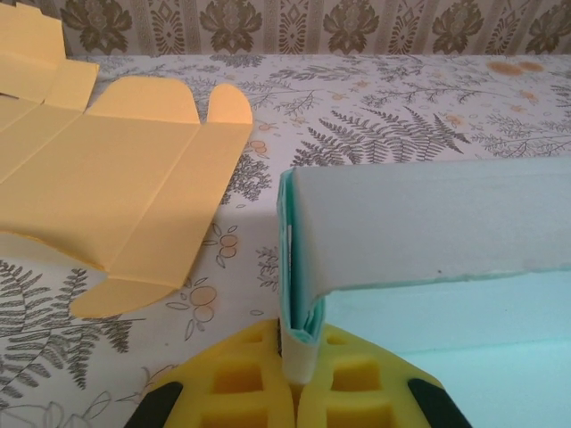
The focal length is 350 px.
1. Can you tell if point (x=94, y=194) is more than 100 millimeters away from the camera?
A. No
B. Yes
B
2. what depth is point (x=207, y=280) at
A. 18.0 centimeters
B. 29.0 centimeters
A
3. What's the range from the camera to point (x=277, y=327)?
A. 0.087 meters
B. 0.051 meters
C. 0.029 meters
A
